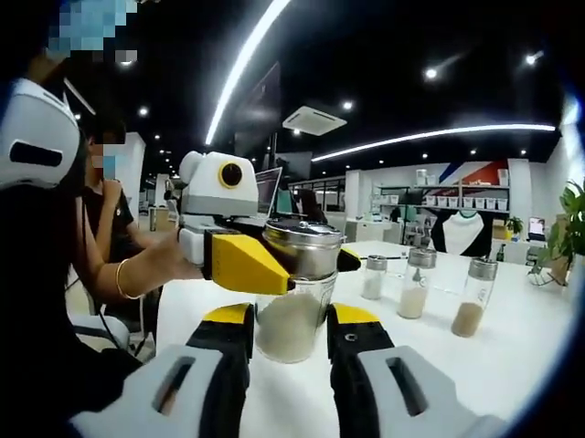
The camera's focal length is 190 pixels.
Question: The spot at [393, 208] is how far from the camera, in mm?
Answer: Around 4774 millimeters.

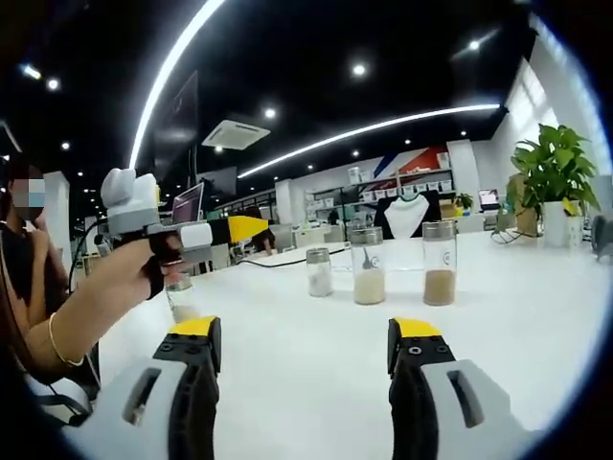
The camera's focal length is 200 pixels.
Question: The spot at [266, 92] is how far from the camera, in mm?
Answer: Around 2392 millimeters.

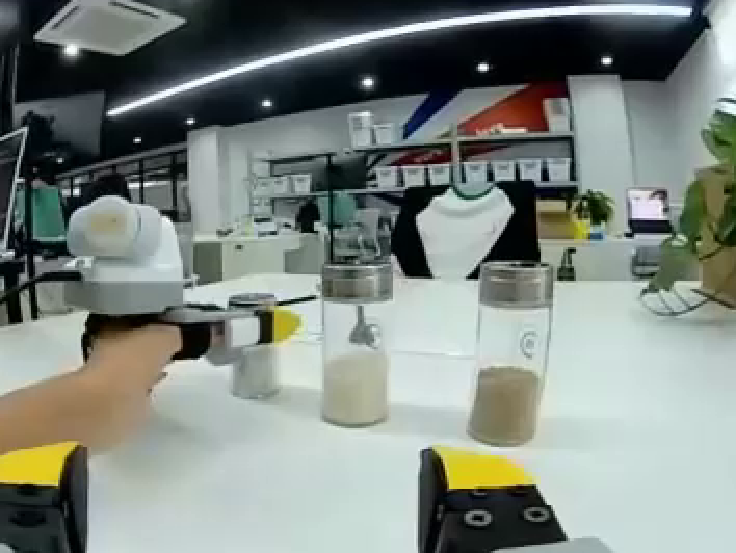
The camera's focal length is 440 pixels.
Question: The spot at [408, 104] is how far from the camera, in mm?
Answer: Around 5291 millimeters.

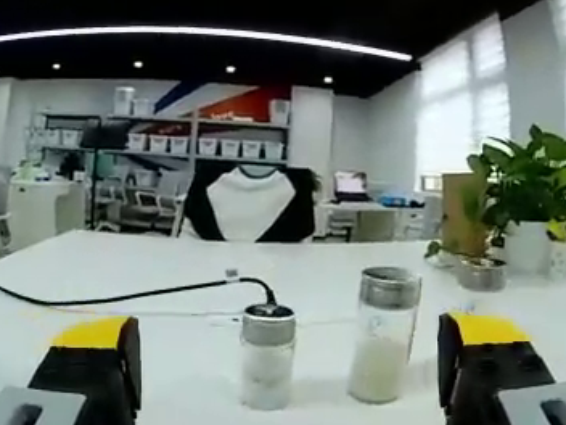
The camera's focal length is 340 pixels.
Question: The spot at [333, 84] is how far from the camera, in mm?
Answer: Around 5161 millimeters.

